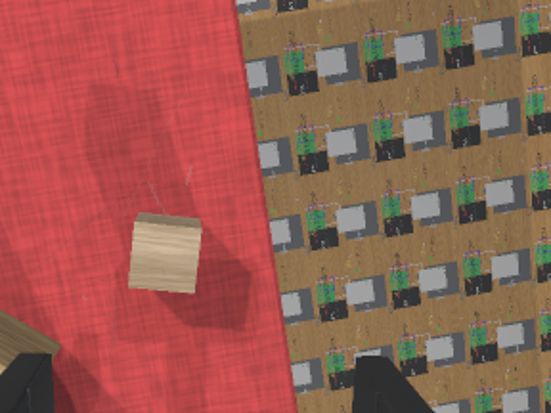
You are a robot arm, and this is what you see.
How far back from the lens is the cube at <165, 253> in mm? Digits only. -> 202
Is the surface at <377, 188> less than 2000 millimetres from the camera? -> Yes
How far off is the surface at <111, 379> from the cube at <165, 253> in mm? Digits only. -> 67
